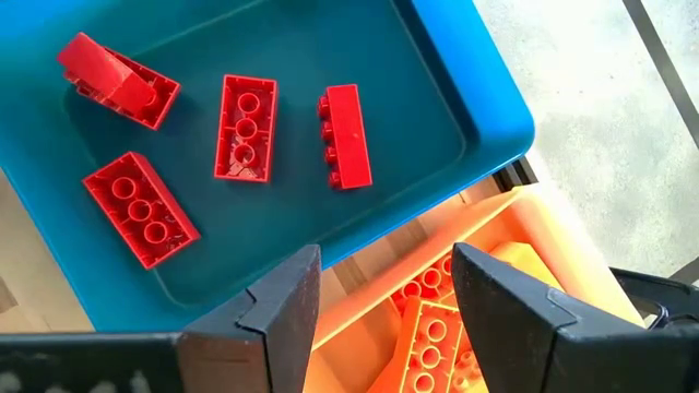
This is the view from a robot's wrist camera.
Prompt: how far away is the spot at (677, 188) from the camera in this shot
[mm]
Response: The distance between the lens and the spot at (677, 188) is 1386 millimeters.

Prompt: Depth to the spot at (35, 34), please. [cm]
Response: Measured from the camera, the spot at (35, 34) is 18.6 centimeters away.

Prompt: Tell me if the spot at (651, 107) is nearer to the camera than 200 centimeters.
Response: Yep.

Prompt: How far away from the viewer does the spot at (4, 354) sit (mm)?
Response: The estimated depth of the spot at (4, 354) from the camera is 36 millimeters.

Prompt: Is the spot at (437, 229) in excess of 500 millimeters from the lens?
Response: Nope.

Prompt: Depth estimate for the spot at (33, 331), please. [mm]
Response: The spot at (33, 331) sits 225 millimeters from the camera.

